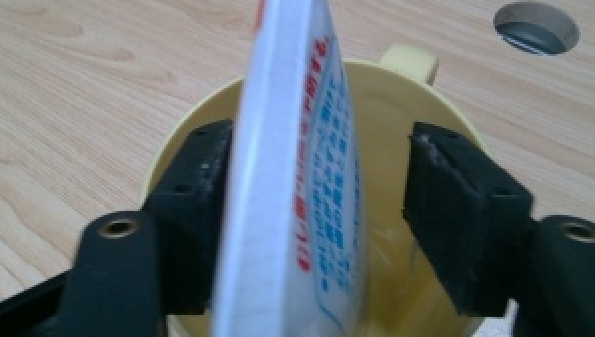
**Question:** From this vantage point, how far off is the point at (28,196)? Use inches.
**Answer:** Looking through the camera, the point at (28,196) is about 8.8 in away.

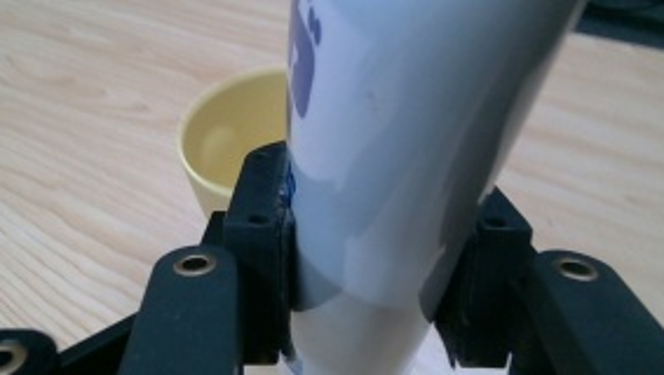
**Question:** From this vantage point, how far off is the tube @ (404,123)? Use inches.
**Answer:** Looking through the camera, the tube @ (404,123) is about 2.2 in away.

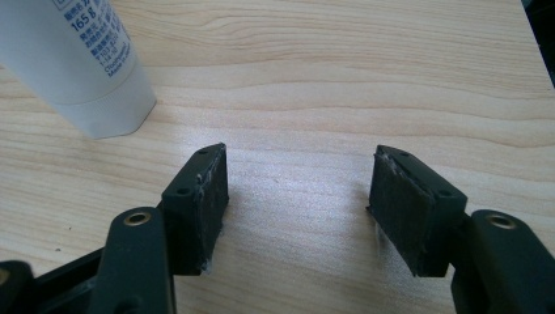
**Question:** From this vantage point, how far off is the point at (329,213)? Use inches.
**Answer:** Looking through the camera, the point at (329,213) is about 4.2 in away.

